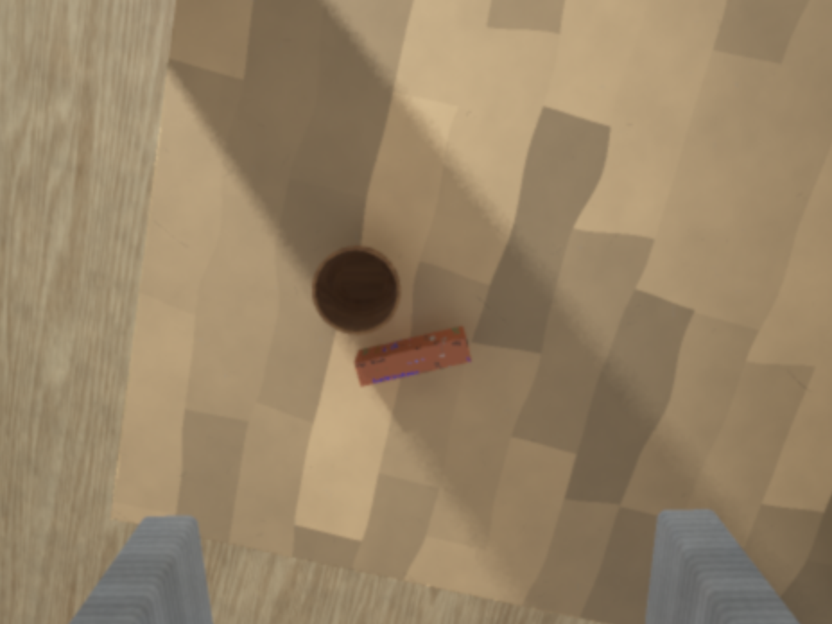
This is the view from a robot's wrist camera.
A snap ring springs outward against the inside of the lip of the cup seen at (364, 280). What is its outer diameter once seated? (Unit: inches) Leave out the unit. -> 2
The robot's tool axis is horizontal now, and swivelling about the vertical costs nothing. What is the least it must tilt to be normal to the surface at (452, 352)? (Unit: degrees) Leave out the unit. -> 89
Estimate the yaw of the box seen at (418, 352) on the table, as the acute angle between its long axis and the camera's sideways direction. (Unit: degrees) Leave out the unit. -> 14
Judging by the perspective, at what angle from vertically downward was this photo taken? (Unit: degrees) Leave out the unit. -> 12
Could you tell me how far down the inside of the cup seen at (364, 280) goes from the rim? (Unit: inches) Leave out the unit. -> 2
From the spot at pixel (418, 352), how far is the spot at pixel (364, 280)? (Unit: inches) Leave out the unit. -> 3
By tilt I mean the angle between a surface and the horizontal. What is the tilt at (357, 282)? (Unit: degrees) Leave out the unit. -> 0
